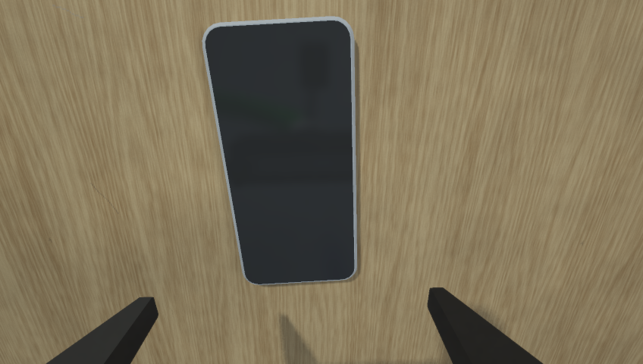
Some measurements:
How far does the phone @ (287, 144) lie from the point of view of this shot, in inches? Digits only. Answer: 6.2
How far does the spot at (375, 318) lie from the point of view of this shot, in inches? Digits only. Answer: 8.4
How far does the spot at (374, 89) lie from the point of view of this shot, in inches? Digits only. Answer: 6.2
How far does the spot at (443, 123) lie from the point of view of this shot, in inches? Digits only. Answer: 6.5
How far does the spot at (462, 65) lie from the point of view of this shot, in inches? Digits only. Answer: 6.1
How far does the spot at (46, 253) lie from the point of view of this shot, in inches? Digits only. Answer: 7.4
